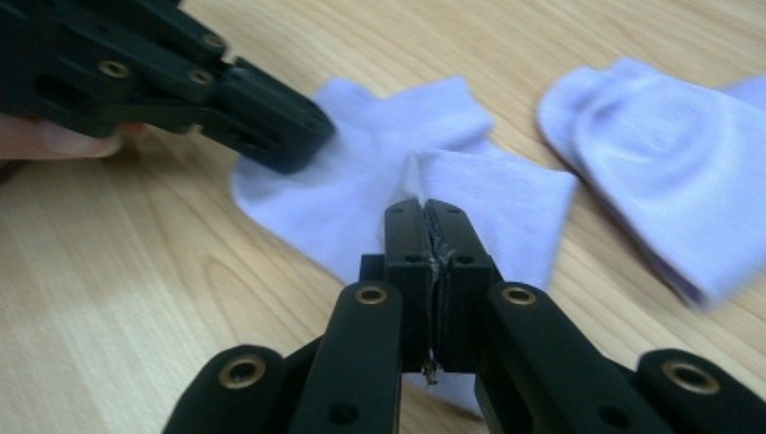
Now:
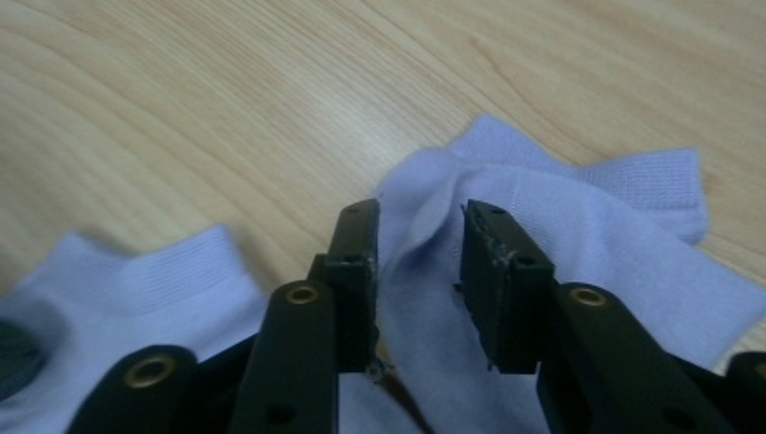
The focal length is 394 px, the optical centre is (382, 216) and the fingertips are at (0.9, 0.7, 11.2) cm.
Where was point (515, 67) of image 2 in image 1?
[643, 37]
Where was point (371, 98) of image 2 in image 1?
[535, 41]
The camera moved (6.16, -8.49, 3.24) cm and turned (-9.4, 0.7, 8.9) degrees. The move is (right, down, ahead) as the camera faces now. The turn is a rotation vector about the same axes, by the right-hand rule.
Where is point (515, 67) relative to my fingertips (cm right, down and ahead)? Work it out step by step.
In image 1: (643, 37)
Lens distortion: small
With the camera's turn undone = (643, 37) rotated by (9.4, -0.7, -8.9) degrees = (624, -90)
Parallax in y = -90 − 67 = -157 px
Pixels from centre = -90 − 216 = -306 px
Depth = (focal length × move down − pixels from centre × move ahead) ÷ parallax = (394 × (-8.49) − (-306) × 3.24) ÷ (-157) = (-3345.06 − (-991.44)) ÷ (-157) = -2353.62 ÷ (-157) = 15.0 cm
Right of the camera = (x − centre x) × depth ÷ focal length = (515 − 382) × 15.0 ÷ 394 = 5.1 cm
Down from the camera = (y − centre y) × depth ÷ focal length = (67 − 216) × 15.0 ÷ 394 = -5.7 cm
From the fingertips = (right, down, depth) − fingertips = (5.1, -5.7, 15.0) − (0.9, 0.7, 11.2) = (4.2, -6.4, 3.8) cm
Between the fingers? no
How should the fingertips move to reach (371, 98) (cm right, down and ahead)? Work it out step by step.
In image 1: (535, 41)
Lens distortion: small
With the camera's turn undone = (535, 41) rotated by (9.4, -0.7, -8.9) degrees = (507, -66)
Parallax in y = -66 − 98 = -164 px
Pixels from centre = -66 − 216 = -282 px
Depth = (focal length × move down − pixels from centre × move ahead) ÷ parallax = (394 × (-8.49) − (-282) × 3.24) ÷ (-164) = (-3345.06 − (-913.68)) ÷ (-164) = -2431.38 ÷ (-164) = 14.8 cm
Right of the camera = (x − centre x) × depth ÷ focal length = (371 − 382) × 14.8 ÷ 394 = -0.4 cm
Down from the camera = (y − centre y) × depth ÷ focal length = (98 − 216) × 14.8 ÷ 394 = -4.4 cm
From the fingertips = (right, down, depth) − fingertips = (-0.4, -4.4, 14.8) − (0.9, 0.7, 11.2) = (-1.3, -5.1, 3.6) cm
Between the fingers? no
